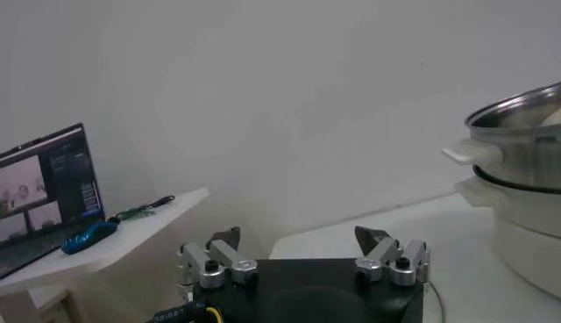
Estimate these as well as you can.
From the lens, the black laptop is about 728 mm away.
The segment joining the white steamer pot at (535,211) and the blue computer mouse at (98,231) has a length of 643 mm.
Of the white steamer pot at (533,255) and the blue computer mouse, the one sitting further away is the blue computer mouse.
